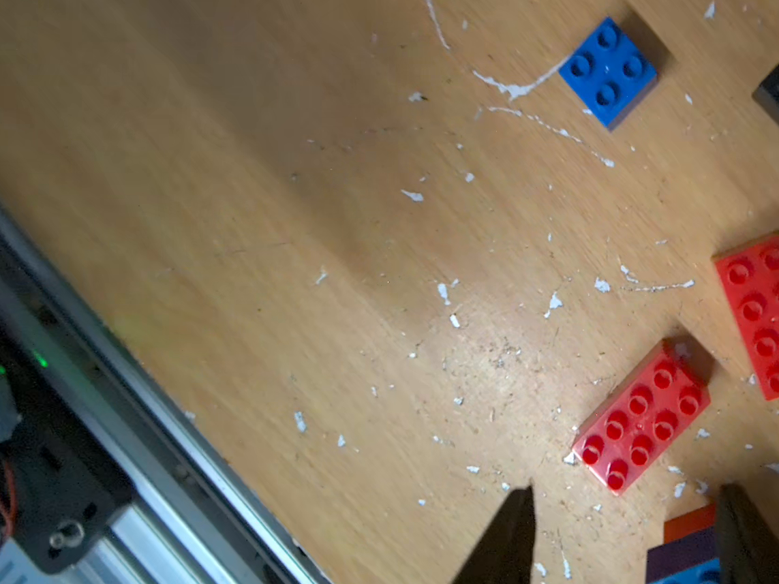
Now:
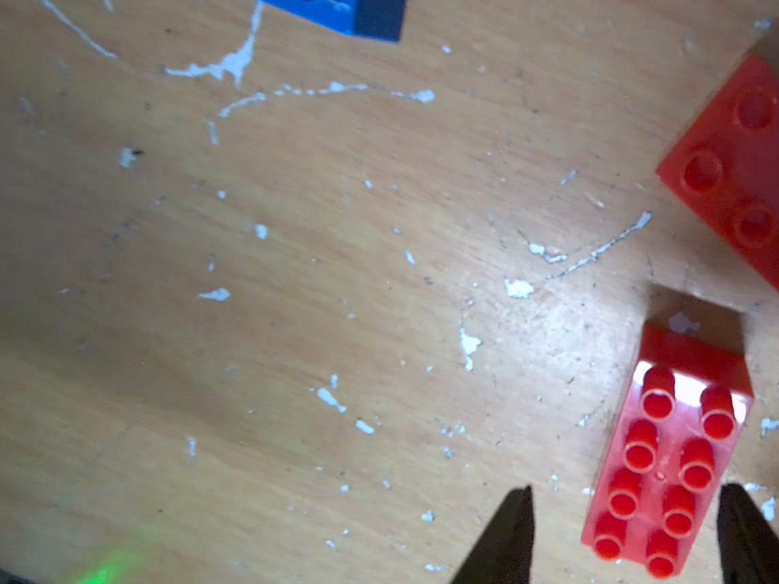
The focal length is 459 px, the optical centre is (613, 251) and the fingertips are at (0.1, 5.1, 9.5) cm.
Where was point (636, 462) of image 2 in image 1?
[632, 408]
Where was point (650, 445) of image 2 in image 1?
[645, 402]
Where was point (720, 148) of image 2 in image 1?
[750, 266]
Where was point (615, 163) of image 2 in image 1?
[688, 248]
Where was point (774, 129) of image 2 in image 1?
[778, 272]
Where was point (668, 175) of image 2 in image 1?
[720, 266]
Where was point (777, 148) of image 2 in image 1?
[776, 281]
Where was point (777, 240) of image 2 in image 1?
[759, 323]
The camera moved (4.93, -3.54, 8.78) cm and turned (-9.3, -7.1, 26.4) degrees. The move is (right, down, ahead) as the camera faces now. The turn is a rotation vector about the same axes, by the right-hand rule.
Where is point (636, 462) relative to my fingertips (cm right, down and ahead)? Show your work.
Match in image 1: (632, 408)
Lens distortion: small
Without the rotation = (632, 408) rotated by (9.3, 7.1, -26.4) degrees = (736, 296)
Disparity in y = 296 - 462 = -166 px
Pixels from centre = 296 - 251 = 45 px
Depth = (focal length * move down - pixels from centre * move ahead) / disparity = (459 * (-3.54) - 45 * 8.78) / (-166) = (-1624.86 - 395.1) / (-166) = -2019.96 / (-166) = 12.2 cm
Right of the camera: about 0.6 cm
Down from the camera: about 5.2 cm
Offset = (right, down, depth) - fingertips = (0.6, 5.2, 12.2) - (0.1, 5.1, 9.5) = (0.5, 0.1, 2.7) cm
Between the fingers? no
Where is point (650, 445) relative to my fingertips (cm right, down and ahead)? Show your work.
Match in image 1: (645, 402)
Lens distortion: small
Without the rotation = (645, 402) rotated by (9.3, 7.1, -26.4) degrees = (746, 286)
Disparity in y = 286 - 445 = -159 px
Pixels from centre = 286 - 251 = 35 px
Depth = (focal length * move down - pixels from centre * move ahead) / disparity = (459 * (-3.54) - 35 * 8.78) / (-159) = (-1624.86 - 307.3) / (-159) = -1932.16 / (-159) = 12.2 cm
Right of the camera: about 1.0 cm
Down from the camera: about 4.8 cm
Offset = (right, down, depth) - fingertips = (1.0, 4.8, 12.2) - (0.1, 5.1, 9.5) = (0.9, -0.3, 2.7) cm
Between the fingers? no
